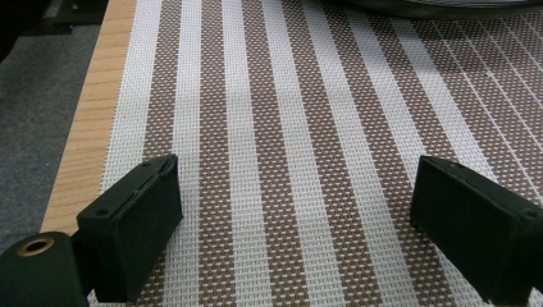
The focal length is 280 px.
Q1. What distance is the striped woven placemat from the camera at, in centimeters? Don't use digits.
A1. twelve centimetres

